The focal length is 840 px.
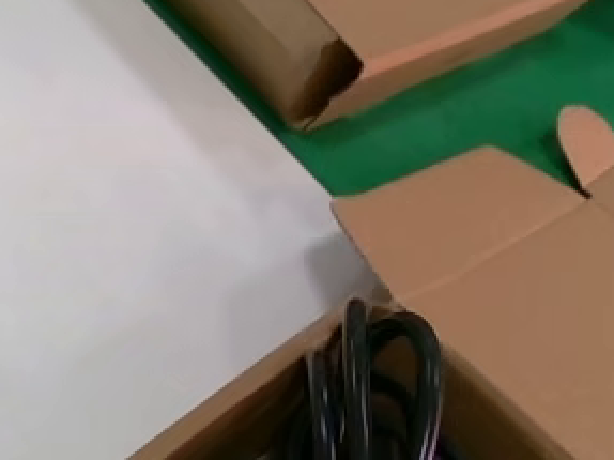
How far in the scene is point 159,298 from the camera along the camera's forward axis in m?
0.307

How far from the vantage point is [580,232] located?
374mm

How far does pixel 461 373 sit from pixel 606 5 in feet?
1.071

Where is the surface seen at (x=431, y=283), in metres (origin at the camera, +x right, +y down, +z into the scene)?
(0.046, 0.020, 0.313)

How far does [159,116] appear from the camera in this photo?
36.4 cm

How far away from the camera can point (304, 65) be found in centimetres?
35.1

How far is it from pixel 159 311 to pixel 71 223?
5.0 cm

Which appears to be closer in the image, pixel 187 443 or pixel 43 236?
pixel 187 443

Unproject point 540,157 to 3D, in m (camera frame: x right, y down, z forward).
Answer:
(0.112, -0.034, 0.412)

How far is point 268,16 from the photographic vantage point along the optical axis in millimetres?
362

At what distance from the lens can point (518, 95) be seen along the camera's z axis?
17.22 inches

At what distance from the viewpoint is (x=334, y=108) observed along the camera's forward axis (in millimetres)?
370

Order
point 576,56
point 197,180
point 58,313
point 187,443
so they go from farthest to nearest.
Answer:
point 576,56
point 197,180
point 58,313
point 187,443

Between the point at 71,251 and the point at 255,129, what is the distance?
10.1 centimetres

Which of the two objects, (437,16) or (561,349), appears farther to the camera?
(437,16)

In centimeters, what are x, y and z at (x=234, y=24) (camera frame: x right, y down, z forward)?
(-3.1, -8.6, 37.3)

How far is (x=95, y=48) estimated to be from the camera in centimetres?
38.0

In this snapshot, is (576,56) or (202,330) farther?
(576,56)

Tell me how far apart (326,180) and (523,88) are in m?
0.133

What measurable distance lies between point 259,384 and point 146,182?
4.93 inches

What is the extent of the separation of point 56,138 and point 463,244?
0.168 meters

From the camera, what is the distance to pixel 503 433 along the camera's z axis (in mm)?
248

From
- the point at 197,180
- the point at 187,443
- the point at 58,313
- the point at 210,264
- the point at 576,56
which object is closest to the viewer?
the point at 187,443
